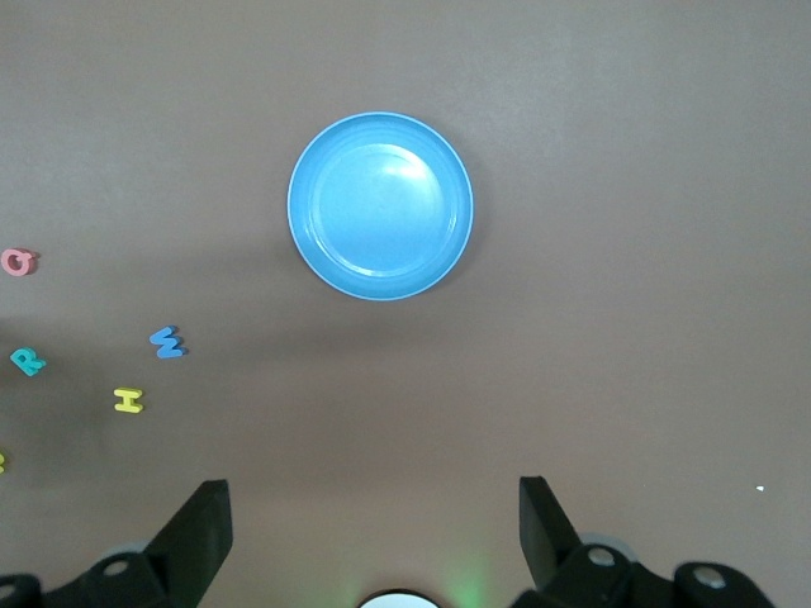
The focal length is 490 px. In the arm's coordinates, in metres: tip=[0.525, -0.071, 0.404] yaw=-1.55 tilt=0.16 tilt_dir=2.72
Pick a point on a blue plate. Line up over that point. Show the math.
Blue plate: at (382, 195)
Going straight down, the gripper lands at: (419, 266)
Error right in the picture ≈ -0.041 m
Error up in the picture ≈ 0.077 m
Picture right, in the arm's axes = (cos(yaw), sin(yaw)) = (cos(-1.55), sin(-1.55)) = (0.021, -1.000)
Picture up, in the arm's axes = (-sin(yaw), cos(yaw)) = (1.000, 0.021)
Move = error right * picture right + error up * picture up = -0.041 * (0.021, -1.000) + 0.077 * (1.000, 0.021) = (0.076, 0.043) m
Goal = tip + move = (0.525, -0.071) + (0.076, 0.043) = (0.601, -0.028) m
Length of the move = sqrt(0.076^2 + 0.043^2) = 0.087 m
Lined up already (within 0.02 m)? 0.087 >= 0.02, so no
